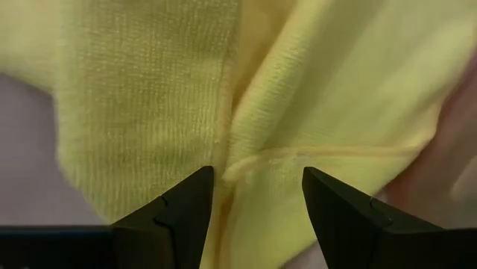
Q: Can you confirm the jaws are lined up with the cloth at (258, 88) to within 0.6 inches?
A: No
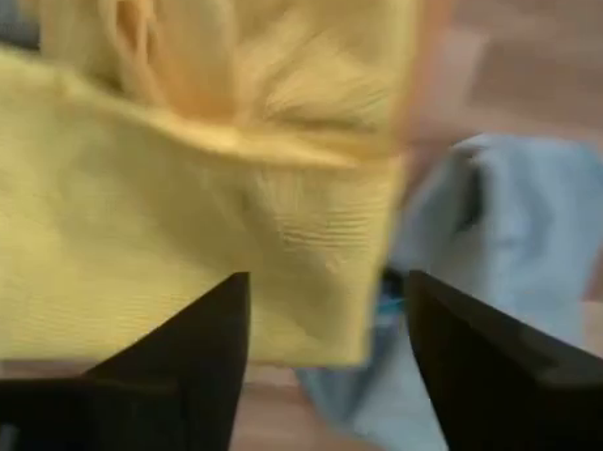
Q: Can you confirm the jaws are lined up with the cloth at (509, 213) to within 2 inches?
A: No
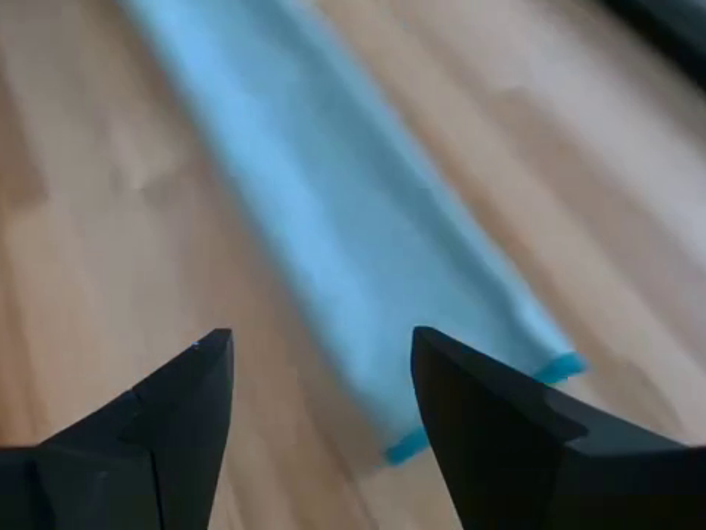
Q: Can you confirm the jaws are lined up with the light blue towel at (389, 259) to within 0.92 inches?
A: No
